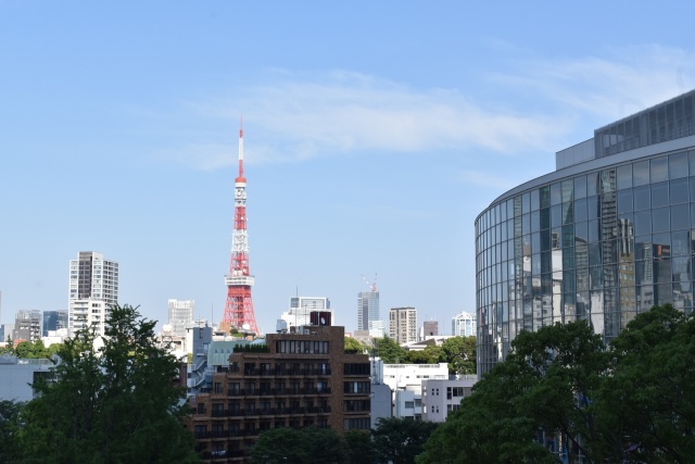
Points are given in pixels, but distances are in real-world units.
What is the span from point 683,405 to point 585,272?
32.0 metres

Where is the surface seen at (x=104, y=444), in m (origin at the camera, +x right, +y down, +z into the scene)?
(-12.84, 11.26, 51.22)

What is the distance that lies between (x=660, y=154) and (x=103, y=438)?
1440 inches

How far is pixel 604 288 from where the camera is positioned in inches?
2457

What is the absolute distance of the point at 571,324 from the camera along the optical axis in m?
41.3

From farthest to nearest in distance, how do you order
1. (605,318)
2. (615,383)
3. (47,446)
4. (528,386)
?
(605,318)
(47,446)
(528,386)
(615,383)

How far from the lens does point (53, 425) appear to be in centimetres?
5344

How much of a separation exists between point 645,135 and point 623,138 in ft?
7.57

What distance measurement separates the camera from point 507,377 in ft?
136

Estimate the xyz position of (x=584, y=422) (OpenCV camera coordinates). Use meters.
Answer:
(9.25, 7.41, 37.75)

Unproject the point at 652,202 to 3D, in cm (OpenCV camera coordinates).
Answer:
(1879, -181, 5975)

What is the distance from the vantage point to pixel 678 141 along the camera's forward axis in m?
58.6

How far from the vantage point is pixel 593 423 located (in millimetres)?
37688

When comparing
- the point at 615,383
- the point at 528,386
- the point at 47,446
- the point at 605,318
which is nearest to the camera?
the point at 615,383

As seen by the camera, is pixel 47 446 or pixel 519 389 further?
pixel 47 446

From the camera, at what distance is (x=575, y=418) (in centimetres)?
3741

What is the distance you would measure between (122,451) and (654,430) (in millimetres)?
28086

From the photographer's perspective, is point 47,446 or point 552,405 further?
point 47,446

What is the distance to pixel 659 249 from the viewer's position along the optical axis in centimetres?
5912

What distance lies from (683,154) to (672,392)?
28710 mm

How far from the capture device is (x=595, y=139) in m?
76.8

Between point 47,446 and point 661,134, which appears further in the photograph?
point 661,134

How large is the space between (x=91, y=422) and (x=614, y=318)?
3244 cm
